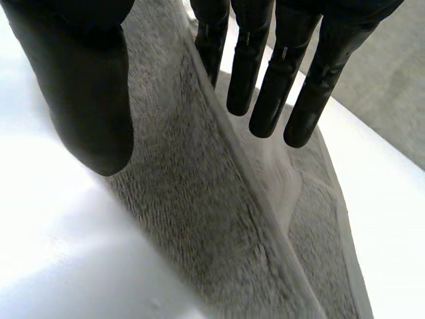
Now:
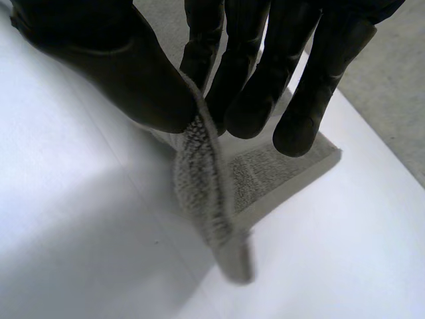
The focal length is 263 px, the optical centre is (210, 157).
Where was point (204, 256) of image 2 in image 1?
out of view
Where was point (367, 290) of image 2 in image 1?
out of view
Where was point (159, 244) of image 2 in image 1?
out of view
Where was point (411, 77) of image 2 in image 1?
out of view
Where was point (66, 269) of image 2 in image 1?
out of view
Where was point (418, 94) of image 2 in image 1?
out of view
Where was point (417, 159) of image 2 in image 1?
out of view
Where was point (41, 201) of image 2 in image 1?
out of view
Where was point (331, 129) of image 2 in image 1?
out of view
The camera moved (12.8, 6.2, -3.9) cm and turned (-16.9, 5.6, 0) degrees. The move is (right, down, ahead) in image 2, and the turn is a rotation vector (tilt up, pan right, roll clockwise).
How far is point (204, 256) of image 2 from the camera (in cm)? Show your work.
Match in image 1: out of view, so can't triangulate
Depth ≈ 21.1 cm
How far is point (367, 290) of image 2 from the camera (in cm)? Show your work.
Match in image 1: out of view, so can't triangulate
Depth ≈ 28.9 cm
